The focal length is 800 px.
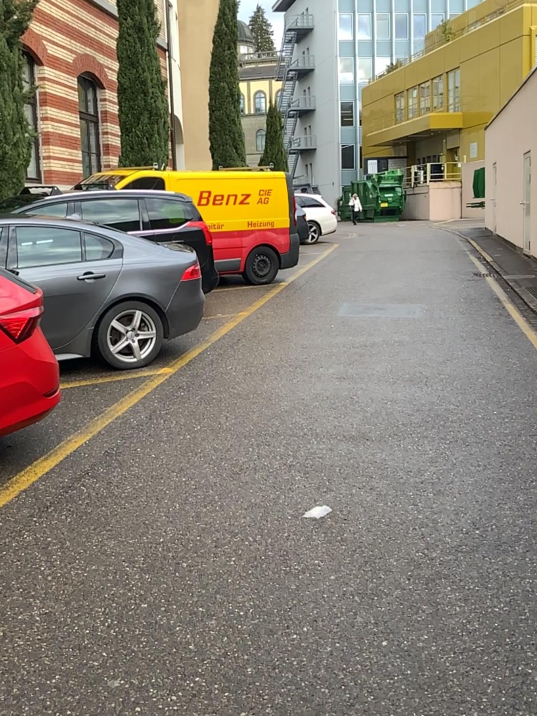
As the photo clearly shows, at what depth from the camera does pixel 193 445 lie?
4865mm

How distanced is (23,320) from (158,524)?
1.49 metres

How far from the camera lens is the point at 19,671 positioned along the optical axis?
108 inches

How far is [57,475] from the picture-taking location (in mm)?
4466

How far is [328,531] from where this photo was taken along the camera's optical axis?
3.80 meters

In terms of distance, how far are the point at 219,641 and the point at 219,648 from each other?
5 centimetres

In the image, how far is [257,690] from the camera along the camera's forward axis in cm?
263

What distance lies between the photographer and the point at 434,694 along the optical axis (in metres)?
2.62

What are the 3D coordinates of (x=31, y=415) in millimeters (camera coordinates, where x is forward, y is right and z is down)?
(4615, -1370, 330)

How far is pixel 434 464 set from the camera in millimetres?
4592

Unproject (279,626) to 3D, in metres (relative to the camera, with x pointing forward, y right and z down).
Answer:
(3.00, 0.04, 0.97)

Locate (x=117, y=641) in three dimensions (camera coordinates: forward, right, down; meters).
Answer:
(2.90, -0.54, 1.00)

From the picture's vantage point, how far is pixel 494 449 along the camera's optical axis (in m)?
4.78

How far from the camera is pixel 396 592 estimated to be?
324 cm
